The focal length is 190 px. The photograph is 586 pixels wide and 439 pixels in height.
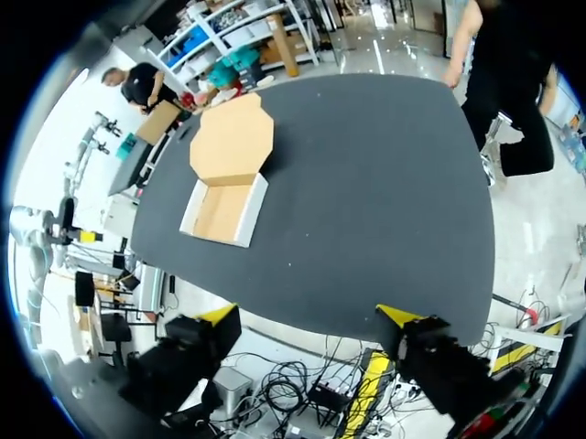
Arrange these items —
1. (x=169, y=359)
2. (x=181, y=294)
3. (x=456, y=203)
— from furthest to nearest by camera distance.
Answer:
(x=181, y=294) > (x=456, y=203) > (x=169, y=359)

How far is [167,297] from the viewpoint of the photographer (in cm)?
144.1

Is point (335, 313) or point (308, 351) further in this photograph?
point (308, 351)

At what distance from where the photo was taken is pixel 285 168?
0.389m

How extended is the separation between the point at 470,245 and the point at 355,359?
86.7cm

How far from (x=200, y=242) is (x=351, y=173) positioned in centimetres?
37.2

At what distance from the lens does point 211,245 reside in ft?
1.304

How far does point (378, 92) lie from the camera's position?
0.383 m

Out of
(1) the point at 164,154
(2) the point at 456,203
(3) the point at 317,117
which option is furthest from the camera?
(1) the point at 164,154

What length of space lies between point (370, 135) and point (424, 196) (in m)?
0.171

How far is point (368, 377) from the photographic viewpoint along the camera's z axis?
76.5cm

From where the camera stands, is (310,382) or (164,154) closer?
(164,154)

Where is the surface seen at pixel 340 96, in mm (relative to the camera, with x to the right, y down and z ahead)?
(91, -374, 415)

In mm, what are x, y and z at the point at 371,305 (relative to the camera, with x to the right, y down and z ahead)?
(98, 108, 265)

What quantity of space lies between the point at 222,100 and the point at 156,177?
6.980 feet

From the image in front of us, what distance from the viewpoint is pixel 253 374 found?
0.904m

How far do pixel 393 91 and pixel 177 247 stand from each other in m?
0.732

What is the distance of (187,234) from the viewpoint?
43.8 centimetres

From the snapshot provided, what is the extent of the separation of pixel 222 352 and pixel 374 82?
642mm

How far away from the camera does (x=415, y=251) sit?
26.6 cm

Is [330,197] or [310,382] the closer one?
[330,197]

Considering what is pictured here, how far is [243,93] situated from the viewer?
209.3 cm

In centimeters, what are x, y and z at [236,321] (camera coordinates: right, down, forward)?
(-3.9, 4.8, 9.4)
